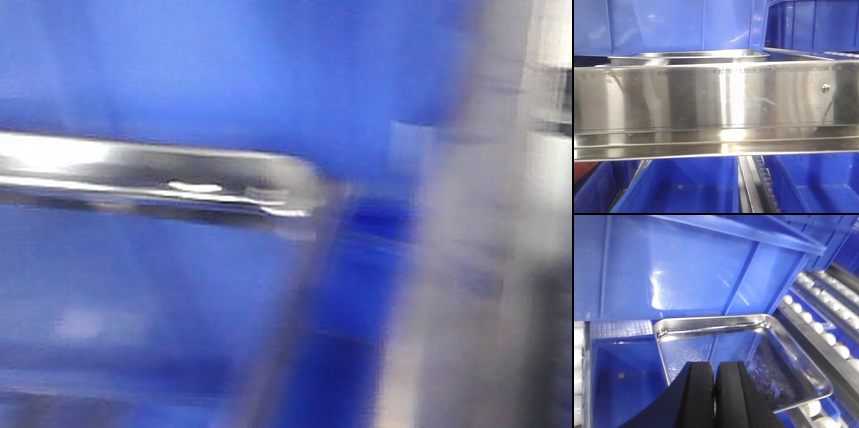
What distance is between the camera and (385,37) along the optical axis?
335 mm

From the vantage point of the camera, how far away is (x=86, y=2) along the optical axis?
1.110ft

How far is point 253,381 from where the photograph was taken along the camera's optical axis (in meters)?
0.323

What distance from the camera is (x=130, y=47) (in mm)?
352

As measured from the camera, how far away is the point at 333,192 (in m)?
0.378

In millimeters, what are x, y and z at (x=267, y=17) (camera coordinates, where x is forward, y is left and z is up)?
(327, 6, 70)

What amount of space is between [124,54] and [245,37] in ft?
0.172

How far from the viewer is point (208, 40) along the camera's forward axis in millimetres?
342

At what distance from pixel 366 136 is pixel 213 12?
82mm

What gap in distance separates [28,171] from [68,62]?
2.06 inches

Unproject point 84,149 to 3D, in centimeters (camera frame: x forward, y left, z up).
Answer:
(37.8, 8.4, 2.7)

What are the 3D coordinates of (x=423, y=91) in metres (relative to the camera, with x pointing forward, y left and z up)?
(0.354, -0.054, 0.048)

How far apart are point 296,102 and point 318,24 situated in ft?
0.128

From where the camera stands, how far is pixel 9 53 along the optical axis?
0.367 meters

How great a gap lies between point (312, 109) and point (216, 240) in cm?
7.0

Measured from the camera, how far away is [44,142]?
1.273 ft

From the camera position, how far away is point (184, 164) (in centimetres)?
36.4
